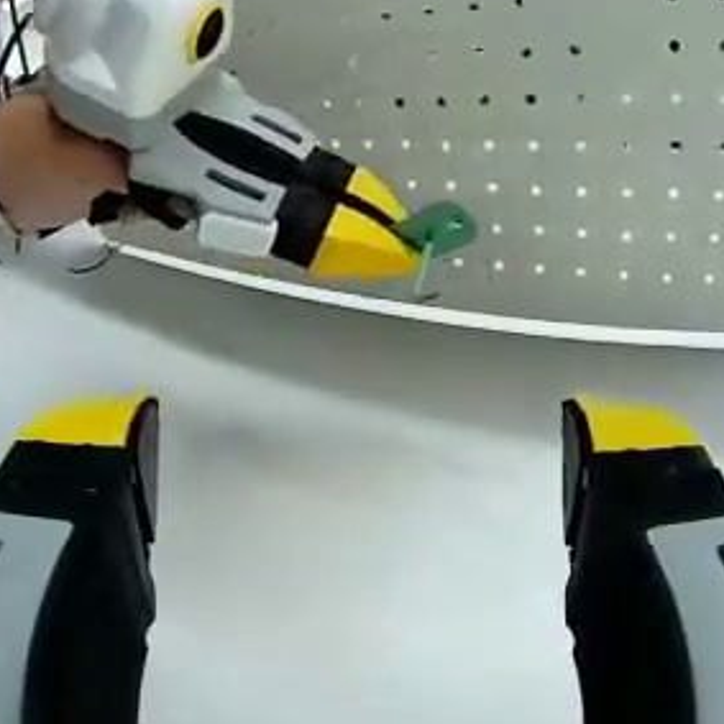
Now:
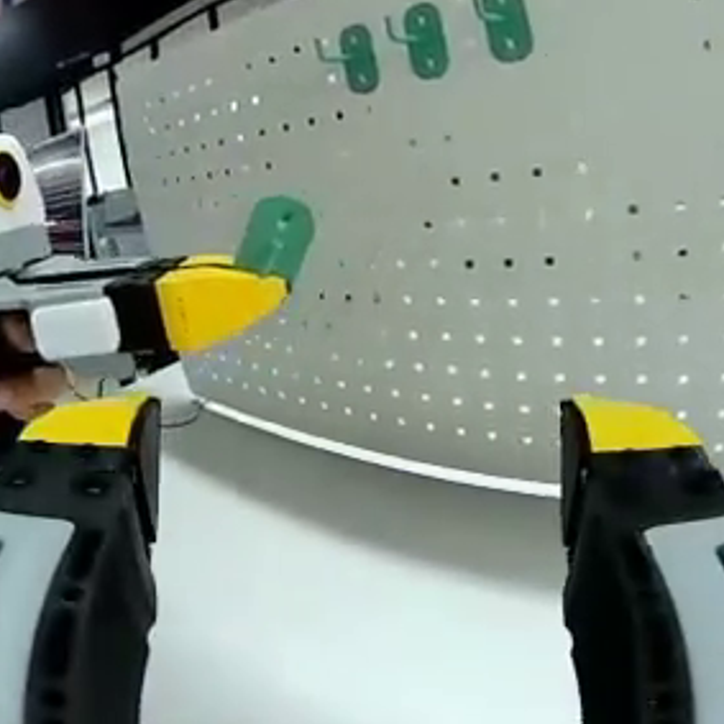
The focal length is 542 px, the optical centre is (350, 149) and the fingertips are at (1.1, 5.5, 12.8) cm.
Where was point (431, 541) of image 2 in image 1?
[361, 377]
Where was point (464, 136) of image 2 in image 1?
out of view
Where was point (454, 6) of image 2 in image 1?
out of view
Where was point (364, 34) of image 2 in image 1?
out of view
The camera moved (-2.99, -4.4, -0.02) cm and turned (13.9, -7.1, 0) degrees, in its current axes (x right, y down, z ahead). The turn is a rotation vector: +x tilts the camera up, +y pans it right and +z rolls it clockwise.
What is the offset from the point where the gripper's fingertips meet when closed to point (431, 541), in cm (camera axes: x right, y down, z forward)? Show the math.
Same point in image 1: (361, 377)
Lens distortion: too large to triangulate
Estimated depth ≈ 28.8 cm
Right of the camera ≈ 5.3 cm
Down from the camera ≈ 26.0 cm
Offset = (right, down, depth) − fingertips = (5.3, 26.0, 28.8) − (1.1, 5.5, 12.8) = (4.2, 20.5, 16.0) cm
Would closing now pinch that exact spot? no
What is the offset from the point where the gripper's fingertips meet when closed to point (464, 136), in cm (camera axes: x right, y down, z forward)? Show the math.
Same point in image 1: out of view, so can't triangulate
Estimated depth ≈ 31.2 cm
Right of the camera = (x − centre x) × depth / focal length = (464 − 350) × 31.2 / 542 = 6.6 cm
Down from the camera = (y − centre y) × depth / focal length = (136 − 149) × 31.2 / 542 = -0.7 cm
Offset = (right, down, depth) − fingertips = (6.6, -0.7, 31.2) − (1.1, 5.5, 12.8) = (5.5, -6.2, 18.4) cm
Would closing now pinch that exact spot? no
